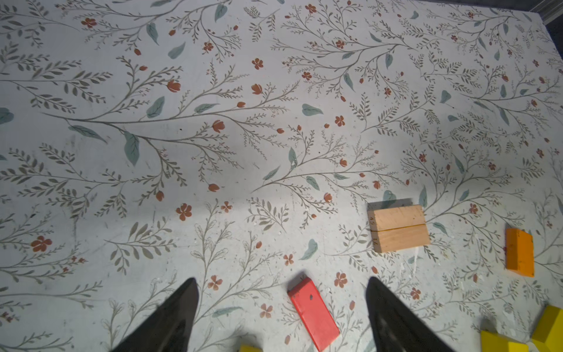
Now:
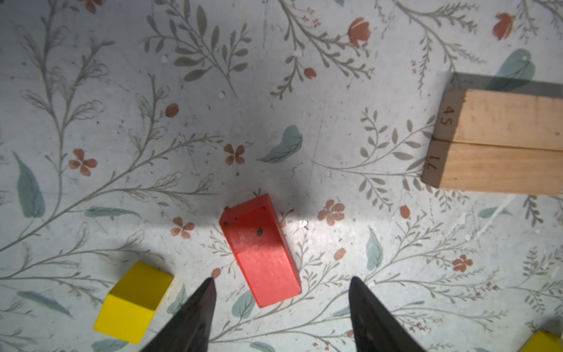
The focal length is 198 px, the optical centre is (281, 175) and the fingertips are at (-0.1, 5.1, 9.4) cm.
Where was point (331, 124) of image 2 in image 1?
[327, 234]
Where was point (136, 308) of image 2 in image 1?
out of view
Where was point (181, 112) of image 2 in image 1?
[262, 244]
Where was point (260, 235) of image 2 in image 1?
[311, 299]
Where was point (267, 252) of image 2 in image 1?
[317, 310]
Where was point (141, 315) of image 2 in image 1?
out of view
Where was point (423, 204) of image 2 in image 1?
[381, 263]
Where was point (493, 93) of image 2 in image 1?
[383, 209]
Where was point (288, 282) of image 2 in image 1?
[332, 327]
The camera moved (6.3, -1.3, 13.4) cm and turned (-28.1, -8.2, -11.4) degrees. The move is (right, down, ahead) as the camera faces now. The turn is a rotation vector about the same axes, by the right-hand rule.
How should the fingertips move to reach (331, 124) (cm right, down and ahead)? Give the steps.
Match in image 1: (327, 234)
Lens distortion: small, but non-square pixels can throw off triangulation
Depth ~ 11.2 cm
Right of the camera ~ 2.8 cm
Down from the camera ~ -2.7 cm
Offset = (right, down, depth) - fingertips = (2.8, -2.7, 11.2) - (-0.1, 5.1, 9.4) = (2.9, -7.8, 1.8) cm
Between the fingers? no
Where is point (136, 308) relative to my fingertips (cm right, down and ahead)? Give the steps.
Match in image 1: out of view, so can't triangulate
Depth ~ 10.5 cm
Right of the camera ~ -7.7 cm
Down from the camera ~ 6.6 cm
Offset = (right, down, depth) - fingertips = (-7.7, 6.6, 10.5) - (-0.1, 5.1, 9.4) = (-7.6, 1.5, 1.1) cm
Between the fingers? no
